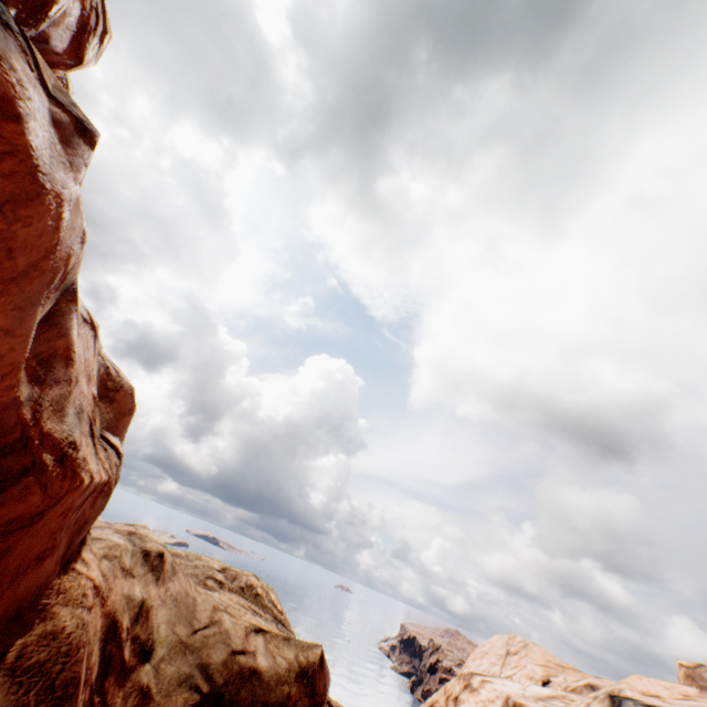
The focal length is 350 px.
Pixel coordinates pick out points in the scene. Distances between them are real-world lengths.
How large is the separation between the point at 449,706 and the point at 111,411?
3592 centimetres

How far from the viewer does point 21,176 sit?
9.54 feet

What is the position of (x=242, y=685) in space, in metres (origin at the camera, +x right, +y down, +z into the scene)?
(-2.27, 6.80, 7.24)

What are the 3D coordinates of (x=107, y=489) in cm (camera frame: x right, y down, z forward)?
(-466, 259, 671)

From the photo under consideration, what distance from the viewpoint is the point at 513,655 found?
180 feet

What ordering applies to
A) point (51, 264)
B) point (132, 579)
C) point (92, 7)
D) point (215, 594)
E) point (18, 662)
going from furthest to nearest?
point (215, 594), point (132, 579), point (92, 7), point (18, 662), point (51, 264)

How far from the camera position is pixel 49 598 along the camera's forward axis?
4797mm

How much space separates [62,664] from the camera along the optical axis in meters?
4.34

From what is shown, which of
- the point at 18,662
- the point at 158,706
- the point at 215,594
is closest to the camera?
the point at 18,662

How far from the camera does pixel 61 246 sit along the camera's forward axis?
387 centimetres

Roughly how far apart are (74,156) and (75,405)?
367 cm

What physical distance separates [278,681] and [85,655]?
14.9ft

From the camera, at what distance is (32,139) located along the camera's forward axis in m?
2.94

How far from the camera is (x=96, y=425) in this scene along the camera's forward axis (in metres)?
6.62

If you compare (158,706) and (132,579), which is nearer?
(158,706)

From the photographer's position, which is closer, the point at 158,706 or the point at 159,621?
the point at 158,706

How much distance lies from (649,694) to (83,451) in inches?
1079

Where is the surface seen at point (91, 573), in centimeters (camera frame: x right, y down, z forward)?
(-446, 375, 601)

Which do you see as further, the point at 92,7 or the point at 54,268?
the point at 92,7

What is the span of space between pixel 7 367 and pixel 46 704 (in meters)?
3.81

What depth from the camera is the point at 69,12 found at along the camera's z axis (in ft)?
15.2

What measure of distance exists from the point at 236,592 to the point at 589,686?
1807 inches

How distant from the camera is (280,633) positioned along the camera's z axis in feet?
29.9
